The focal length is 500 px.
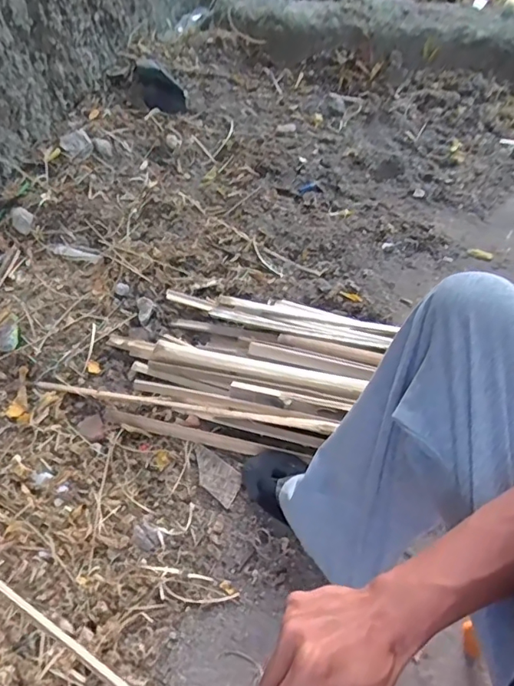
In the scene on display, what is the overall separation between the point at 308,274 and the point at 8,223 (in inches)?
26.55

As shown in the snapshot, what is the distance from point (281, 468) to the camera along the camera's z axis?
0.83 m

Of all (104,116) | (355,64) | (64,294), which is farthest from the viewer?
(355,64)

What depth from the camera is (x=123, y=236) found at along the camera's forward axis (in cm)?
115.0

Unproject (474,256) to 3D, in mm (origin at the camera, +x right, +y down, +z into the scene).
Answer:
(487, -193, 1129)

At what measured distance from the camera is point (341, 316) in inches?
39.85

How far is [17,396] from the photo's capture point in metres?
0.90

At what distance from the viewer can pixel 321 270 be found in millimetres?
1109

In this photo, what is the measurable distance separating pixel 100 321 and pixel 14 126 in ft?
1.73

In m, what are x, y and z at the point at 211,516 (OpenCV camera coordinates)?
(-0.074, 0.281, 0.816)

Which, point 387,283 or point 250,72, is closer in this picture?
point 387,283

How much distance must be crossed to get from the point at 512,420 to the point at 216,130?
1.23 meters

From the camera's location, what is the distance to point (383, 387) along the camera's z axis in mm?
646

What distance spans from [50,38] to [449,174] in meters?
1.04

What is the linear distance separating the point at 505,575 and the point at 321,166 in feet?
3.72

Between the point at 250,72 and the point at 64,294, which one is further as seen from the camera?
the point at 250,72

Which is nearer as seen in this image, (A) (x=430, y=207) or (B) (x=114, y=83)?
(A) (x=430, y=207)

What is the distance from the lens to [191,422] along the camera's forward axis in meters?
0.91

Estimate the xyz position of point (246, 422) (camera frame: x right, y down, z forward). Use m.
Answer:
(-0.018, 0.140, 0.890)

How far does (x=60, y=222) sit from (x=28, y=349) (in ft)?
1.16

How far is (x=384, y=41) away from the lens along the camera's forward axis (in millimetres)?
1570

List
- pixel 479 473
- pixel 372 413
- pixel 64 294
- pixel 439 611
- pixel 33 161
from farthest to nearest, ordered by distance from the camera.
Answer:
pixel 33 161 → pixel 64 294 → pixel 372 413 → pixel 479 473 → pixel 439 611

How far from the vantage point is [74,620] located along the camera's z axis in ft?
2.38
